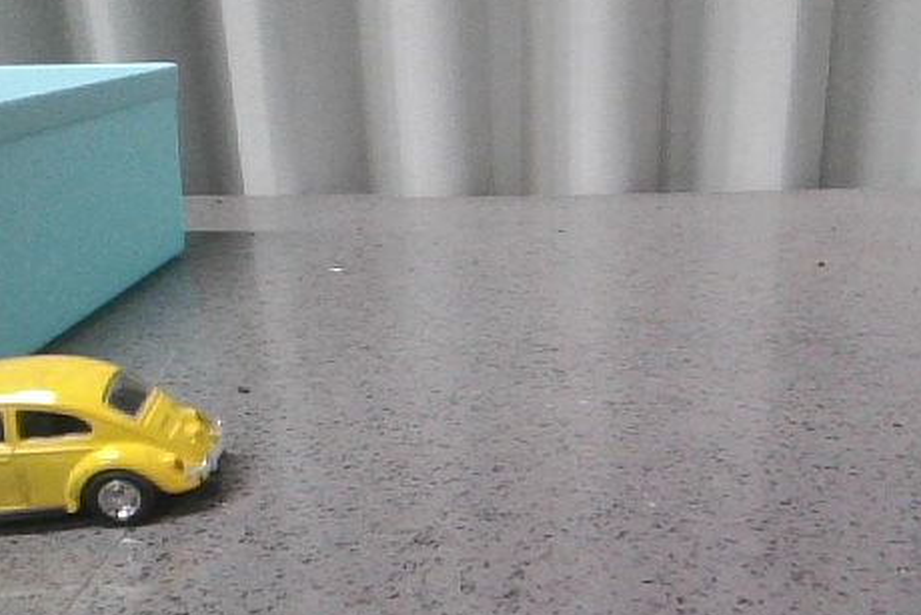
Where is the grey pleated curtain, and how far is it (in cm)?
(299, 73), 71.8 cm
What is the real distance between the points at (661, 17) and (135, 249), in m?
0.46
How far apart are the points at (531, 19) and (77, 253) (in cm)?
44.1
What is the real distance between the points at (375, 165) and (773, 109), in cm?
31.7
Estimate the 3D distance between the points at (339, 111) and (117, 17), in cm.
16.4
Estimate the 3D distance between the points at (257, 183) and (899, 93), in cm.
47.9
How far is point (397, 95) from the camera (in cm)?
70.9
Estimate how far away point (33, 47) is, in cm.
73.8
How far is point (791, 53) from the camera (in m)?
0.69
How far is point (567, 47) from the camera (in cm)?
69.6
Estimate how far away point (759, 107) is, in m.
0.70
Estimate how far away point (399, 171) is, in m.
0.73
